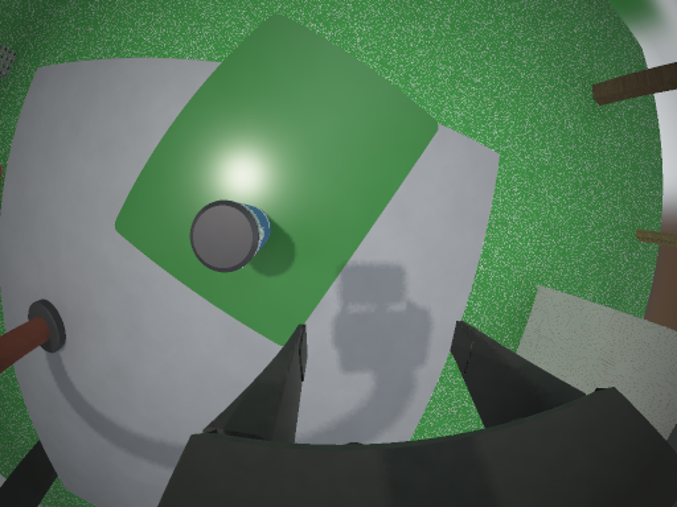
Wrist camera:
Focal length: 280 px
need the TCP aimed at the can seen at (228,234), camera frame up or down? up
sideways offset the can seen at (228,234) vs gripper 3.8 inches to the left
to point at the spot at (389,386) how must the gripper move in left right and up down 2.3 inches to the right and 9.0 inches down
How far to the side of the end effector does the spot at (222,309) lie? 6.5 inches to the left
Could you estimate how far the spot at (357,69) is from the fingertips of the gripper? 13.4 inches
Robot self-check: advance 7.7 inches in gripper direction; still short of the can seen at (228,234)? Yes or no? no
